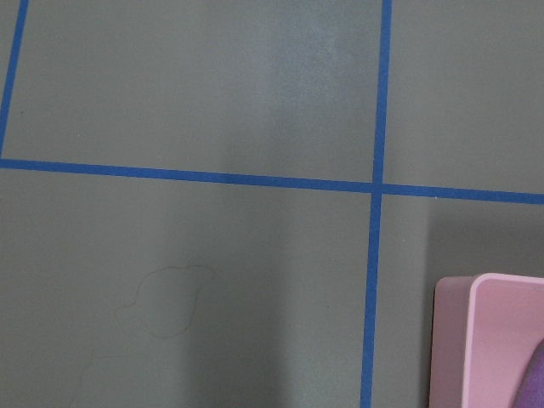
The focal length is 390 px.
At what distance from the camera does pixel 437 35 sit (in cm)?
40.2

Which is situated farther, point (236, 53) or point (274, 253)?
point (236, 53)

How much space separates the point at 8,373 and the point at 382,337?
370mm

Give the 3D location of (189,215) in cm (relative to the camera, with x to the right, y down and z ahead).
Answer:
(-8.3, 1.3, 39.6)

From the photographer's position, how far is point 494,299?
36.8 cm

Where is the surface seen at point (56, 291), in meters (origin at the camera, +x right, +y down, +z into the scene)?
(-0.218, 0.089, 0.395)

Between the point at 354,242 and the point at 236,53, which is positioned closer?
the point at 354,242

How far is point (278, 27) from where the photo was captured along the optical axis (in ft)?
1.357

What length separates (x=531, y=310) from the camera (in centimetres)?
36.5

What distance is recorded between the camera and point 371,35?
0.406 metres

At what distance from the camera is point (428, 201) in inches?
15.08

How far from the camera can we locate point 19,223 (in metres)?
0.406

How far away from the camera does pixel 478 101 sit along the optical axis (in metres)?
0.391

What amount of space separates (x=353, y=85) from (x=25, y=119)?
1.146ft

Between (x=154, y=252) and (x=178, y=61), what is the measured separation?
20.2 cm

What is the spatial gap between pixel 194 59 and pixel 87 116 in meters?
0.128

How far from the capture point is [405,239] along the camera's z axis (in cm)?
38.0

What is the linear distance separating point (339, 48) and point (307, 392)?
0.343 meters

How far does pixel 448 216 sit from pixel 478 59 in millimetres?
163

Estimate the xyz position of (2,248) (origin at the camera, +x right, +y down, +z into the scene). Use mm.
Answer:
(-279, 48, 404)
